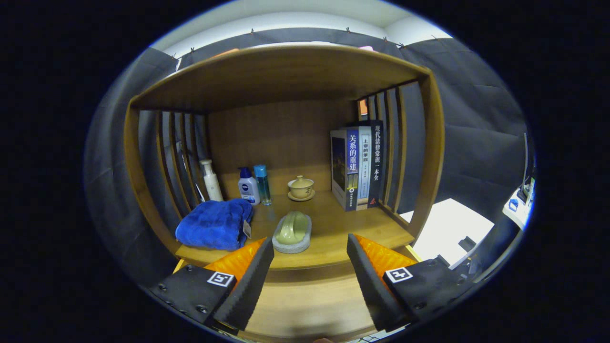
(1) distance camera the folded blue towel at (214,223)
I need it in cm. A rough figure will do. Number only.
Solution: 27
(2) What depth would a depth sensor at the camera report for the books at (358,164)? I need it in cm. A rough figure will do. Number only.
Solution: 37
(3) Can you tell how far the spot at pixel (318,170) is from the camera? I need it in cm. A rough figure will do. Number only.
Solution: 55
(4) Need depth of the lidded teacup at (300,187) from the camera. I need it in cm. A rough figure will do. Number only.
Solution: 46
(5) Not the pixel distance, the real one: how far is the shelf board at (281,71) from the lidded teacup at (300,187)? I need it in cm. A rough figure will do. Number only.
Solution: 36
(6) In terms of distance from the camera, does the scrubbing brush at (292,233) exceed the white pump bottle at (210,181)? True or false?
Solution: false
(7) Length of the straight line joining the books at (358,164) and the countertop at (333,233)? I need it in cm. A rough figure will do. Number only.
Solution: 20
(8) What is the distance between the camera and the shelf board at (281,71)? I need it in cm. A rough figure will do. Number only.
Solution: 22
